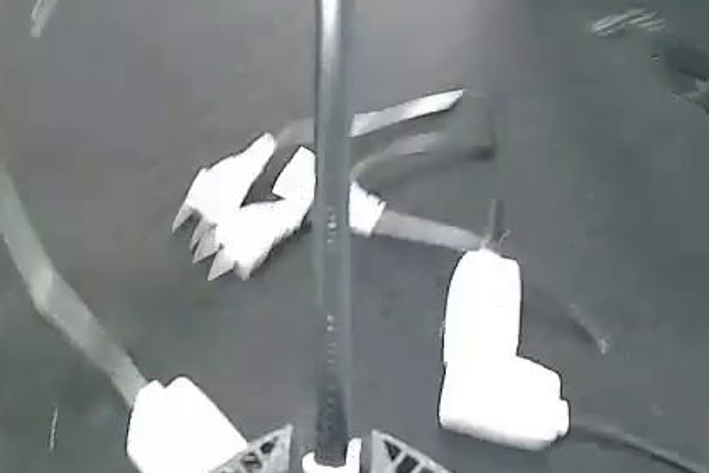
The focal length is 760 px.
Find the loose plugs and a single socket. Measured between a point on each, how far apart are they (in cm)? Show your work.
Loose plugs: pixel (238, 208), depth ≈ 35.0 cm
Single socket: pixel (181, 433), depth ≈ 29.0 cm
Difference across the image ≈ 9.5 cm
Depth difference = 35.0 - 29.0 = 6.0 cm
Straight-line distance = √(difference across the image² + depth difference²) = √(9.5² + 6.0²) = 11.2 cm
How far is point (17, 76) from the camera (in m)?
0.36
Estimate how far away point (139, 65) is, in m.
0.38
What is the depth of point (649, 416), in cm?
35.3
